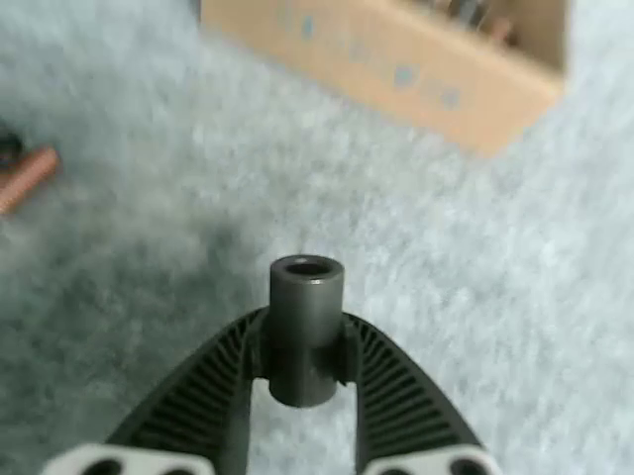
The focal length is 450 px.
Input: What's the distance between the dark sleeve at (307,292) and the spot at (408,364)?
Output: 28 mm
Input: Which is closer to where the photo was taken from, the spot at (19,372) or the dark sleeve at (307,292)?
Output: the dark sleeve at (307,292)
Input: From where this photo was taken, how far away is the spot at (406,123)?
Output: 218 mm
